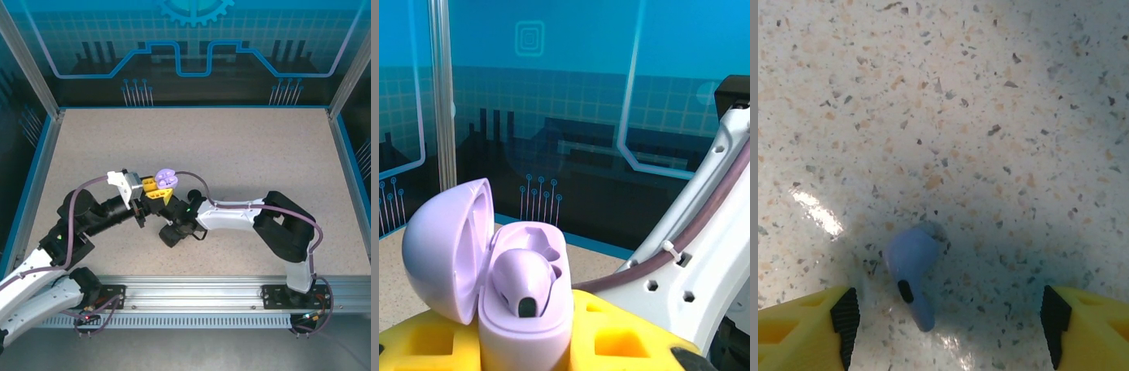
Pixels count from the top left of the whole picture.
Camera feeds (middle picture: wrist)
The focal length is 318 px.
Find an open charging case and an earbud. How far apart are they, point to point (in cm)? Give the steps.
Open charging case: at (529, 322), depth ≈ 5.9 cm
Earbud: at (523, 281), depth ≈ 6.0 cm
Gap across the image ≈ 0.7 cm
Depth gap = 6.0 - 5.9 = 0.1 cm
Distance = √(gap across the image² + depth gap²) = √(0.7² + 0.1²) = 0.7 cm
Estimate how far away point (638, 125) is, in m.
0.691
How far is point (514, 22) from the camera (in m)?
0.743
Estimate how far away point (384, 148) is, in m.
0.779
